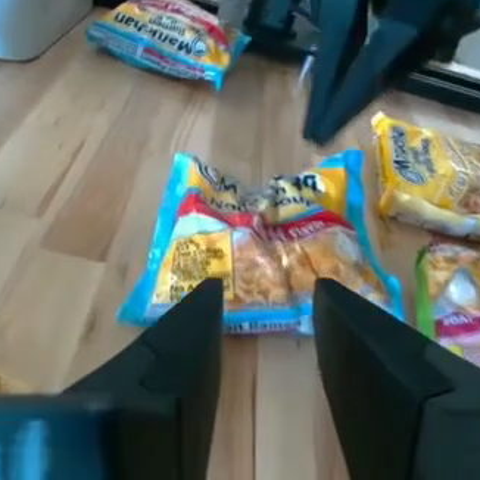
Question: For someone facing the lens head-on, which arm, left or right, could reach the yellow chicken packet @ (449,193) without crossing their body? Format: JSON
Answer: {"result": "left"}

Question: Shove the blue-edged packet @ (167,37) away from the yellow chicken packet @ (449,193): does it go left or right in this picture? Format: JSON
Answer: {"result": "left"}

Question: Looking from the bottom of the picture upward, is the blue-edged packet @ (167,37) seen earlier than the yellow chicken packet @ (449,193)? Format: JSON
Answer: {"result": "no"}

